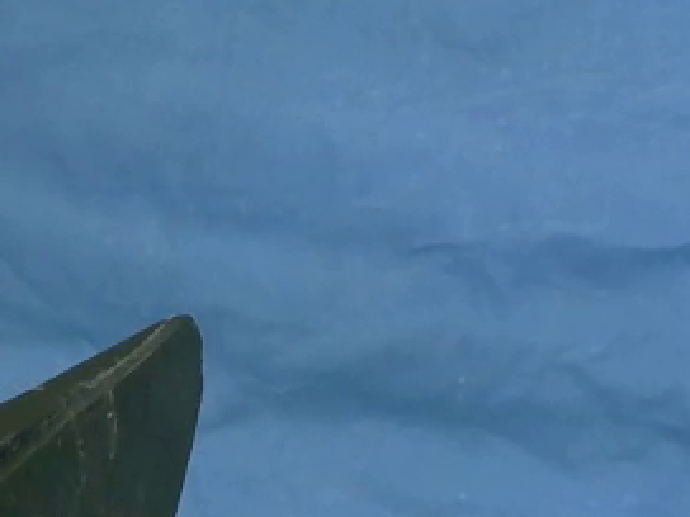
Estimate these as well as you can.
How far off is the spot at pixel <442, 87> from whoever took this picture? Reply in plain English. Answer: 37.1 cm.
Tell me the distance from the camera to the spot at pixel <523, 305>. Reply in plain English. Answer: It's about 37.2 cm away.
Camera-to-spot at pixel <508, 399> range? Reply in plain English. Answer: Close to 37.8 cm.
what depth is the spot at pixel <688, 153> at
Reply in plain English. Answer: I'd estimate 35.5 cm.
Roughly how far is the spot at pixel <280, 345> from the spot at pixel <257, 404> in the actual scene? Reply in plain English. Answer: approx 2.6 cm
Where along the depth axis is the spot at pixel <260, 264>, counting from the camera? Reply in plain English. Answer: About 39.1 cm from the camera.
